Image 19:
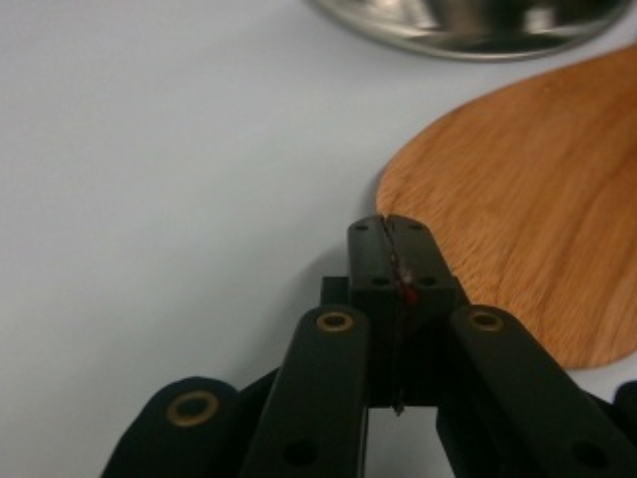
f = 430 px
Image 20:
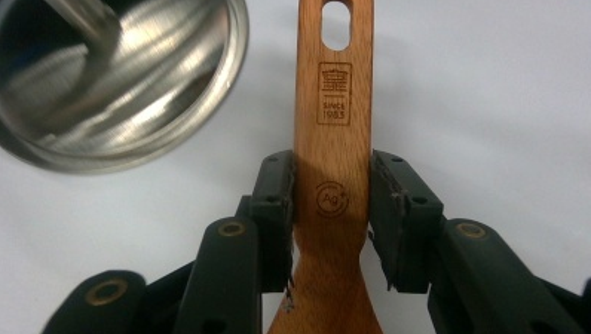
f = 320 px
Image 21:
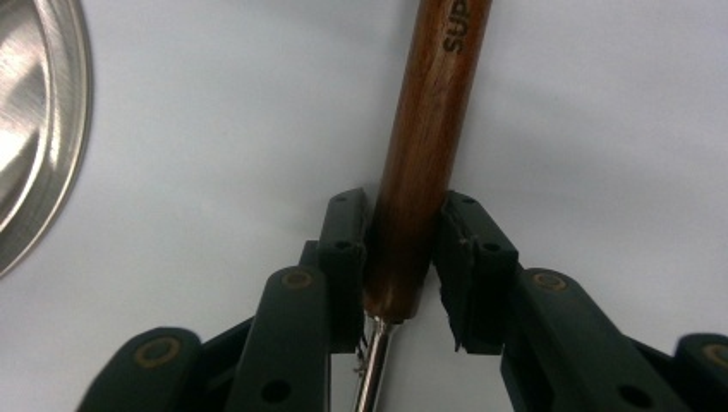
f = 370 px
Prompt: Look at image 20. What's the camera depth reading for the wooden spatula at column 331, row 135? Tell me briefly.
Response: 99 millimeters, roughly.

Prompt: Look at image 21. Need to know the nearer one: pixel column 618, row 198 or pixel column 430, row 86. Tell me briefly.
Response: Pixel column 430, row 86 is nearer the lens.

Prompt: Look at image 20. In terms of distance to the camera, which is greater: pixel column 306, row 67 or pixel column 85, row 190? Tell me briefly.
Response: Pixel column 85, row 190 sits farther back.

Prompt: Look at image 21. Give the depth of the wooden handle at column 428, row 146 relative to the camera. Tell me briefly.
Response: It's 88 millimeters away.

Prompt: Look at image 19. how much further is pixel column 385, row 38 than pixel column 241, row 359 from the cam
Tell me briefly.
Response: 46 millimeters, approximately.

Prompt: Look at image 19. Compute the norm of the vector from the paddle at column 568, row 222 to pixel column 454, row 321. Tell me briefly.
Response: 63 millimeters

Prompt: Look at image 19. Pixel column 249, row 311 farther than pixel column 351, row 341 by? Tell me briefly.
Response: Approximately 48 millimeters.

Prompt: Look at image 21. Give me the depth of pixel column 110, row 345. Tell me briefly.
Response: Its depth is about 118 millimeters.

